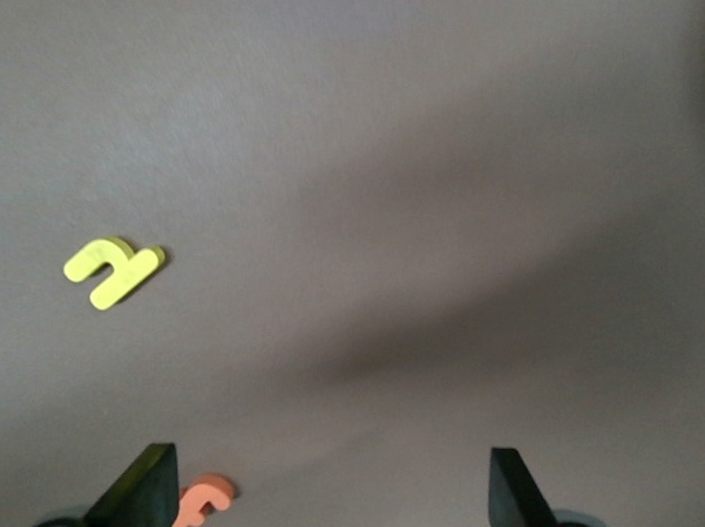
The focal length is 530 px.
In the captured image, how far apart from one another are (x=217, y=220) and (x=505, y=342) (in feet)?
0.410

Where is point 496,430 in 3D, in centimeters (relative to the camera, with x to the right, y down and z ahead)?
(6.1, 7.1, 22.3)

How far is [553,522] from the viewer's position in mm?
112

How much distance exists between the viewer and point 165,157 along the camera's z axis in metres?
0.207

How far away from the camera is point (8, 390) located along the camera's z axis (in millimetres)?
231

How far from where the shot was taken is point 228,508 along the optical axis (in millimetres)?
238

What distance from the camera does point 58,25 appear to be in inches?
7.81

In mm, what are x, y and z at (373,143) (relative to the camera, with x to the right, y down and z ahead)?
(8, -45, 201)

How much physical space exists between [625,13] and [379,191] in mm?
109

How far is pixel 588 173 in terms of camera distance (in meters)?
0.198

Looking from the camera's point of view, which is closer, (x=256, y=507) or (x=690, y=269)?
(x=690, y=269)

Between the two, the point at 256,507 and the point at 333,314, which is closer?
the point at 333,314

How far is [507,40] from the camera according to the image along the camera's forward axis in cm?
19.0

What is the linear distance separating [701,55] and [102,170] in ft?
0.747

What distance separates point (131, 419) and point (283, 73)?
15.8cm

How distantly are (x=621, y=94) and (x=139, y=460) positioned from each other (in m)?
0.198

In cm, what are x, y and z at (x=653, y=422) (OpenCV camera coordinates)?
(12.7, 6.7, 21.8)

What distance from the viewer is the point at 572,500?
228 millimetres

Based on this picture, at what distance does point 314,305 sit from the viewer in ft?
0.708

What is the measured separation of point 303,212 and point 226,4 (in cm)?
8.0
